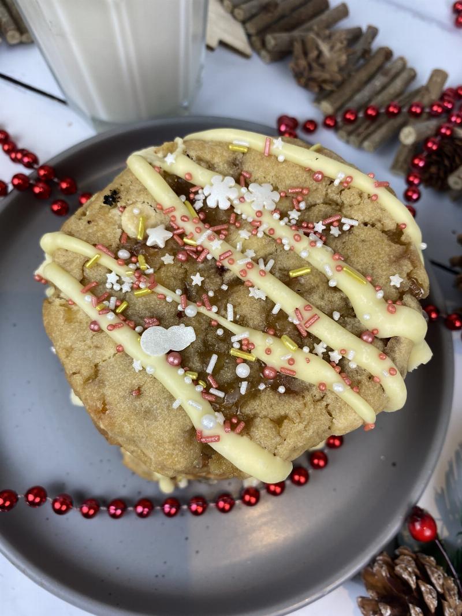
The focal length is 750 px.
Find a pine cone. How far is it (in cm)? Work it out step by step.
Position in the image: (320, 59)
Endpoints: (305, 88), (335, 30)
Span in the image = √((335 - 305)² + (88 - 30)²) = 65 px
True span ≈ 3.7 cm
Depth = focal length × true span / span in the image = 750 × 3.7 / 65 = 42.7 cm
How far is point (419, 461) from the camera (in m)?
0.394
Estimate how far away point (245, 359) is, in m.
0.338
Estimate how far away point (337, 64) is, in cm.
43.4
